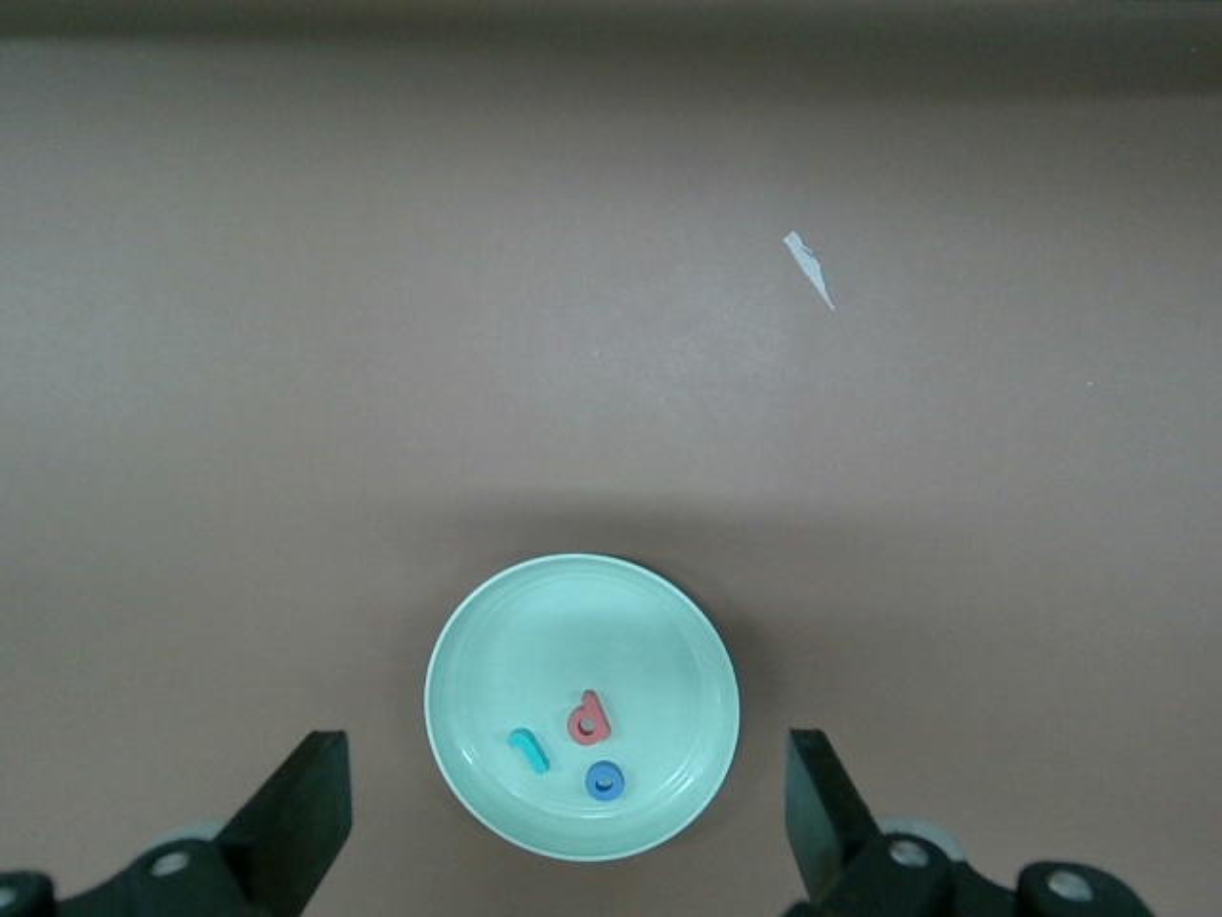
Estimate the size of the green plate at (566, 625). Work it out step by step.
Actual size: about 19.6 cm
Opposite edges: (426, 707), (737, 707)
Size in the image = 737 - 426 = 311 px
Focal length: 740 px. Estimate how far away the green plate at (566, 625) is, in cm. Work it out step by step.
Depth = focal length * actual size / size in the image = 740 * 19.6 / 311 = 46.6 cm
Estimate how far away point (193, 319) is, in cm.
49.0
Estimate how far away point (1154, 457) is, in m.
0.45
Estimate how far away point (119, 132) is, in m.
0.48
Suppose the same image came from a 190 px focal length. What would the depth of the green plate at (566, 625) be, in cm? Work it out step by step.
Depth = focal length * actual size / size in the image = 190 * 19.6 / 311 = 12.0 cm
